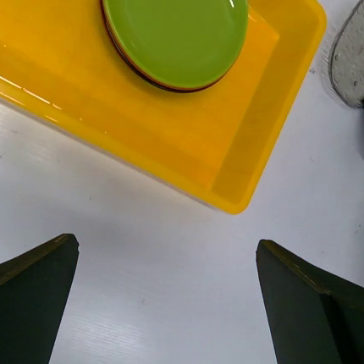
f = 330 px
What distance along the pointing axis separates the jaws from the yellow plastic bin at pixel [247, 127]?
I'd say 0.241 m.
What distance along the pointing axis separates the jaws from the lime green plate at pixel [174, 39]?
I'd say 0.232 m.
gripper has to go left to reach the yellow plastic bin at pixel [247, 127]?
no
